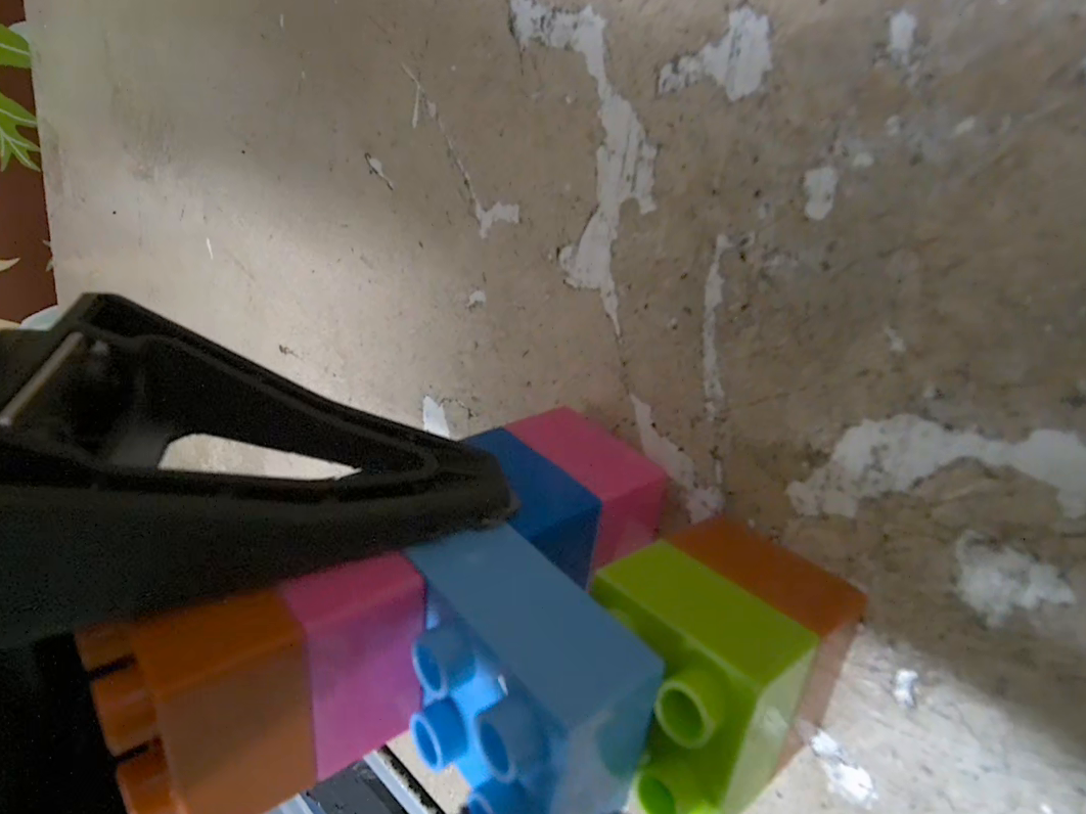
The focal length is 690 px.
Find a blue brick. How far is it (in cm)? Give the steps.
Position in the image: (541, 681)
Edges: (436, 767), (588, 596)
Size in pixels = sqrt((588 - 436)^2 + (767 - 596)^2) = 229 px
True size ≈ 3.4 cm
Depth = focal length * true size / size in pixels = 690 * 3.4 / 229 = 10.2 cm
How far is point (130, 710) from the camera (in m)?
0.094
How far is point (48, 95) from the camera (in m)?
0.430
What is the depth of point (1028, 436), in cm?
10.1
